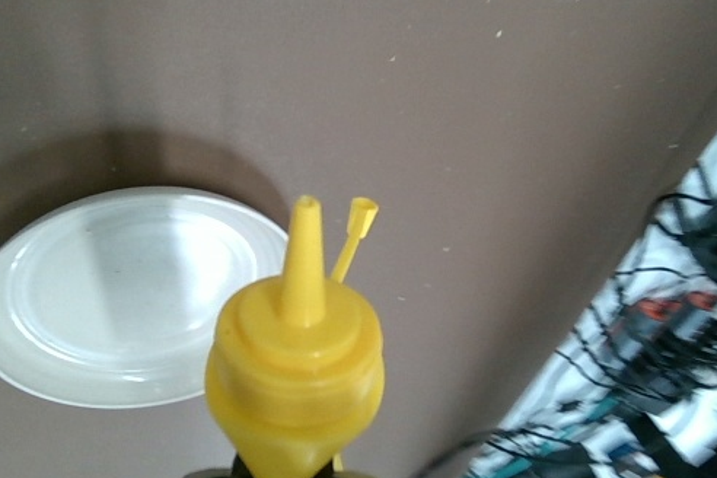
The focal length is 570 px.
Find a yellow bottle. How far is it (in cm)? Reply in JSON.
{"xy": [295, 369], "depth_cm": 12.2}
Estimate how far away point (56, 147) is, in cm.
27.7
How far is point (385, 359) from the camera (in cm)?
56.0
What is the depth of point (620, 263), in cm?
58.5
